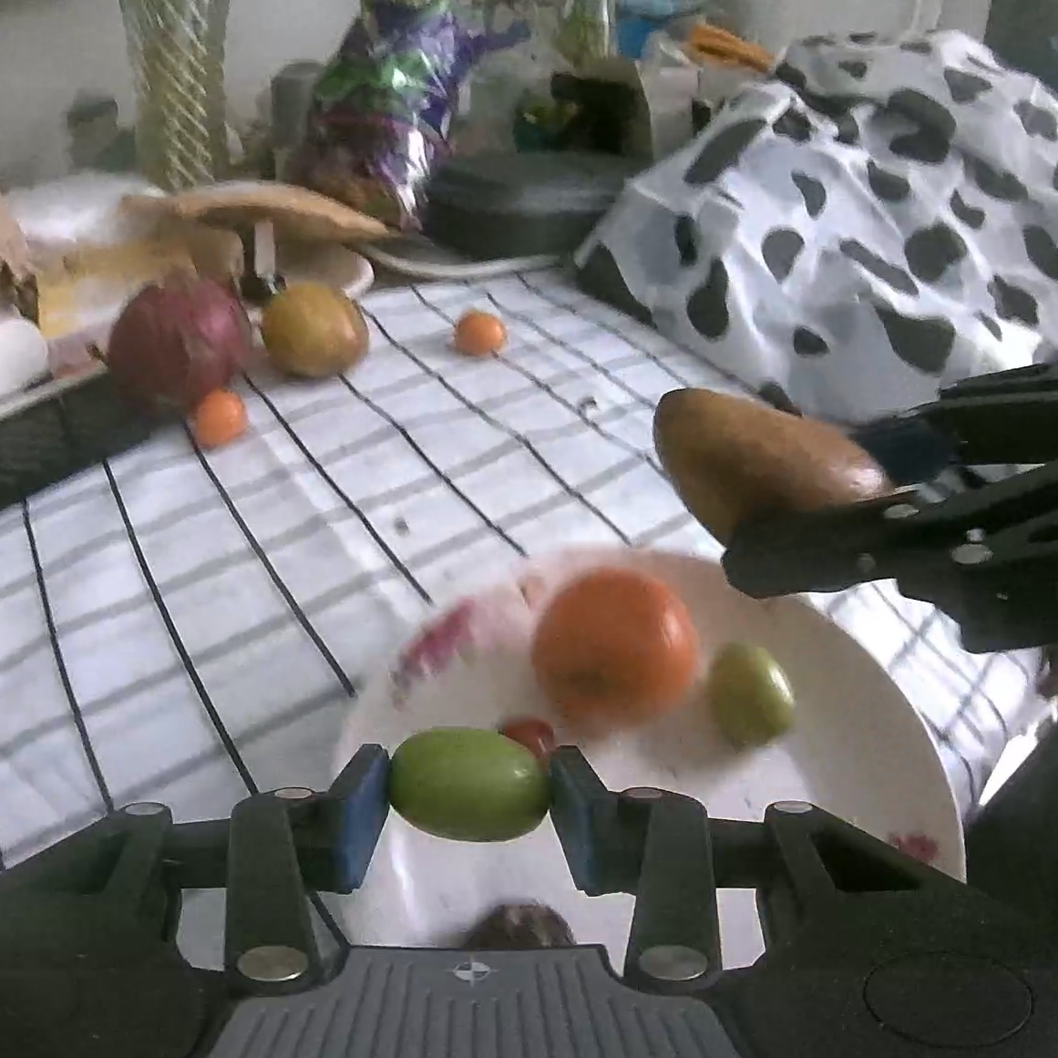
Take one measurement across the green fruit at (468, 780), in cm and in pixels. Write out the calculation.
Physical size ~ 2.5 cm
Opposite edges: (468, 728), (468, 842)
Size in pixels = 842 - 728 = 114 px
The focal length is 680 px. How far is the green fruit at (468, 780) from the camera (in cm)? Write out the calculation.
Distance from the camera = focal length * physical size / size in pixels = 680 * 2.5 / 114 = 14.9 cm
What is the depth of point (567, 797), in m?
0.12
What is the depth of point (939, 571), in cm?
10.1
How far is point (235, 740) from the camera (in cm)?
21.6
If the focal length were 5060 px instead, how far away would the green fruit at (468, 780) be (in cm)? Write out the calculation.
Distance from the camera = focal length * physical size / size in pixels = 5060 * 2.5 / 114 = 111.0 cm
